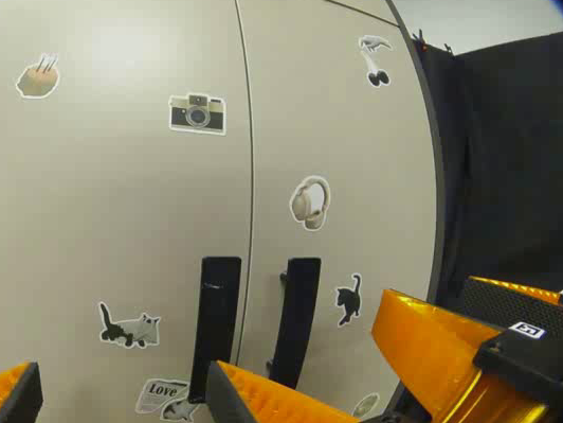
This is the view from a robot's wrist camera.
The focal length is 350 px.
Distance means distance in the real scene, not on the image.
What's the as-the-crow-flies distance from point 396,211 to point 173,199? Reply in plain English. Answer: It comes to 245 millimeters.
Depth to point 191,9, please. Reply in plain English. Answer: Looks like 278 millimeters.
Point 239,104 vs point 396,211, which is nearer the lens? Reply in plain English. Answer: The nearer one is point 239,104.
